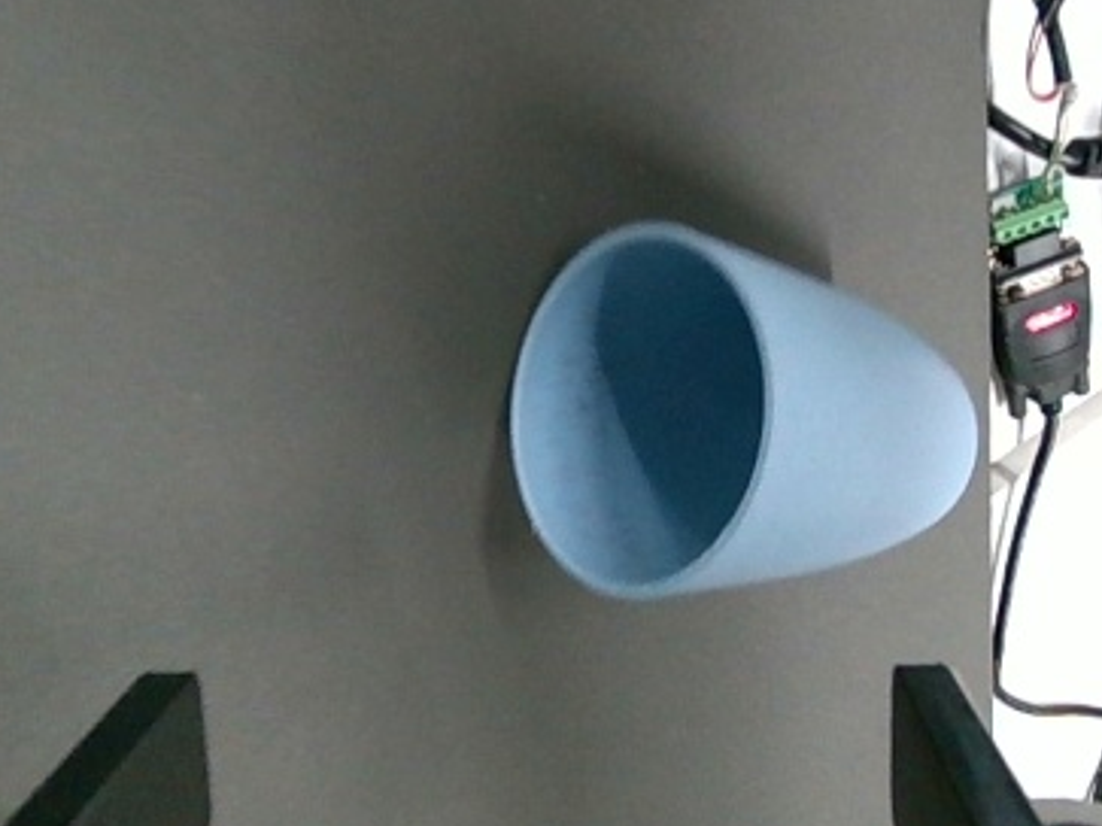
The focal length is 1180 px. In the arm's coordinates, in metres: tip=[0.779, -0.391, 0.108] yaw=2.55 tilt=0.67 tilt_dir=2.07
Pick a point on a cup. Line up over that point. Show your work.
Cup: pixel (727, 423)
Spot straight below the gripper: (282, 451)
Gap right in the image ≈ 0.119 m
Gap up in the image ≈ -0.031 m, after correcting for the viewing angle (in raw pixels, the point is above the landing spot)
Image right, in the arm's axes = (cos(yaw), sin(yaw)) = (cos(2.55), sin(2.55)) = (-0.830, 0.558)
Image up, in the arm's axes = (-sin(yaw), cos(yaw)) = (-0.558, -0.830)
Move = gap right × image right + gap up × image up = 0.119 × (-0.830, 0.558) + (-0.031) × (-0.558, -0.830) = (-0.081, 0.092) m
New position = tip + move = (0.779, -0.391) + (-0.081, 0.092) = (0.698, -0.299) m
Length of the move = √((-0.081)² + 0.092²) = 0.123 m
Lined up already (within 0.02 m)? 0.123 ≥ 0.02, so no
